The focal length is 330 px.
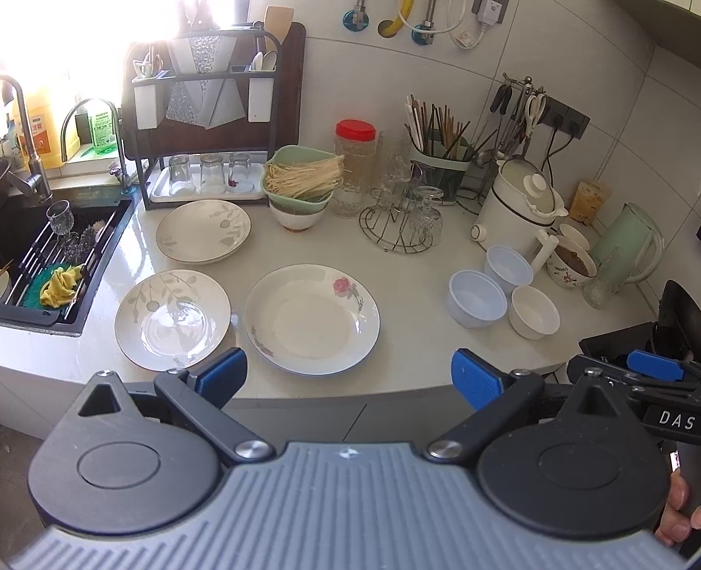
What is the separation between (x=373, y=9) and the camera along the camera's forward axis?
539 millimetres

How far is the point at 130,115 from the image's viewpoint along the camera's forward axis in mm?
468

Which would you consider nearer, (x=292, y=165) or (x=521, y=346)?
(x=521, y=346)

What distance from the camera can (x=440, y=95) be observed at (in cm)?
71.1

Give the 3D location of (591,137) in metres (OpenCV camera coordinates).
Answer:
(0.829, -0.467, 0.821)

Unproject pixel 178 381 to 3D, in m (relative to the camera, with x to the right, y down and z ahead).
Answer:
(-0.052, 0.032, 0.086)

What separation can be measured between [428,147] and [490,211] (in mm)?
208

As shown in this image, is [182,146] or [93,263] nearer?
[93,263]

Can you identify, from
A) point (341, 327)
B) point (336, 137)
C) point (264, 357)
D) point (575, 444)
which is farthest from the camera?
point (336, 137)

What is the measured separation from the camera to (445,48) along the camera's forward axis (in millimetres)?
620

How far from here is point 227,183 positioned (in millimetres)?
693

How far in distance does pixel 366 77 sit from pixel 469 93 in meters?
0.273

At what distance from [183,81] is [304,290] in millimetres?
438

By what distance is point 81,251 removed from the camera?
1.804 ft

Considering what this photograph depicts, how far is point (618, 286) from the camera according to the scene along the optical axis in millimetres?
613

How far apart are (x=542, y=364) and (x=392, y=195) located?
1.517 ft

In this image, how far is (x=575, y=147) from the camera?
0.846 meters
